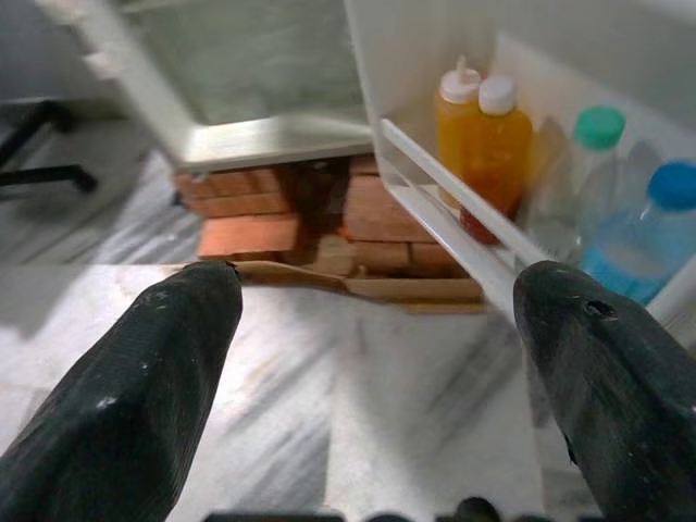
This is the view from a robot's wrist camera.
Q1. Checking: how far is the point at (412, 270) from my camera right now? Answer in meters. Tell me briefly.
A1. Depth: 0.810 metres.

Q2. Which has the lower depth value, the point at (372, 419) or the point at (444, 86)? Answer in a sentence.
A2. The point at (444, 86) is nearer the lens.

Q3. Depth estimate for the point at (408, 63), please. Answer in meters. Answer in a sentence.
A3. That's 0.428 metres.

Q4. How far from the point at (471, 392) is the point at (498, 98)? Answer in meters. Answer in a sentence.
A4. I'd say 0.509 metres.

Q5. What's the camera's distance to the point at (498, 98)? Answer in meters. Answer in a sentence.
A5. The camera is 0.399 metres from the point at (498, 98).

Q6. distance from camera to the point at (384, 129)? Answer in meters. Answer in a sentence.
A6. It's 0.465 metres away.

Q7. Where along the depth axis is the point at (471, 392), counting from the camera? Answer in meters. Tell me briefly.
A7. Estimated at 0.740 metres.

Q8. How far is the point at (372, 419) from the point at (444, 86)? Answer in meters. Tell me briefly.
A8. Just about 0.549 metres.

